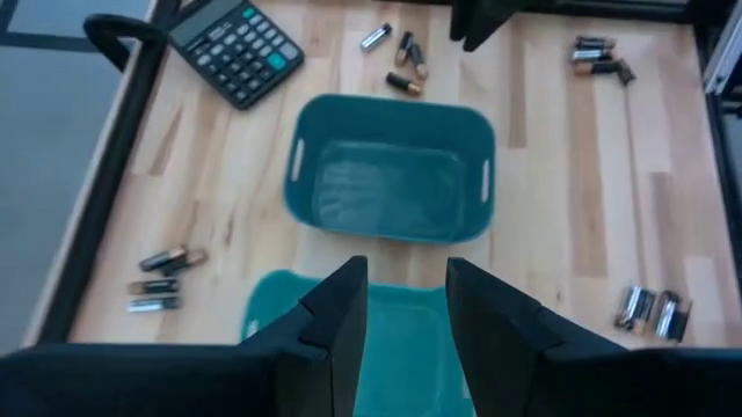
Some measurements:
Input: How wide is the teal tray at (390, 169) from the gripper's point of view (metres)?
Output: 0.209
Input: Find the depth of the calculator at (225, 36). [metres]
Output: 0.485
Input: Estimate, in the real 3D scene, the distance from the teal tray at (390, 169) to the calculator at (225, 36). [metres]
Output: 0.279
